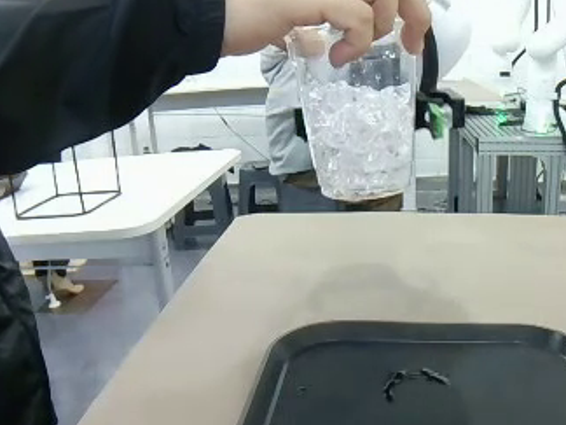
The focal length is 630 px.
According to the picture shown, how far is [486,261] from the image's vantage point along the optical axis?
70.3cm

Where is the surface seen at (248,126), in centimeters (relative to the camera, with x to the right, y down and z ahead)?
(-19.5, -48.6, 356.7)

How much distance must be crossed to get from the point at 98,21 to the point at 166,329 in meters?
0.356

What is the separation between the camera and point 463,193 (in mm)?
2668

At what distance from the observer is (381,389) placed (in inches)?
18.21

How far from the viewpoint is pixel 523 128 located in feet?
7.843

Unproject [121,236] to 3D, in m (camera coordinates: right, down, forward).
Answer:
(-0.234, 0.032, 0.896)

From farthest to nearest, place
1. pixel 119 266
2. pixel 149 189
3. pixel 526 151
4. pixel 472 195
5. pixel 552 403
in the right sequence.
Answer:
pixel 119 266 → pixel 472 195 → pixel 526 151 → pixel 149 189 → pixel 552 403

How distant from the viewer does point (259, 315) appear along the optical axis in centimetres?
61.0

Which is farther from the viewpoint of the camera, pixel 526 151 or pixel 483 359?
pixel 526 151

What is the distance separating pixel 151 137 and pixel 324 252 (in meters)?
2.975

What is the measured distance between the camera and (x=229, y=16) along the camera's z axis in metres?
0.322

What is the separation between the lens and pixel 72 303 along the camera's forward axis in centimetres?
289.8

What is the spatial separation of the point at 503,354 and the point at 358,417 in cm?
14.8

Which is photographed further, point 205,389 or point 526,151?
point 526,151

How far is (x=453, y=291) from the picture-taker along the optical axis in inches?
24.91

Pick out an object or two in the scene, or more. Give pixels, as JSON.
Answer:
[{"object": "cup", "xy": [360, 121]}]

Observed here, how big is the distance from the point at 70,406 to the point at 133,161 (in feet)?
3.662
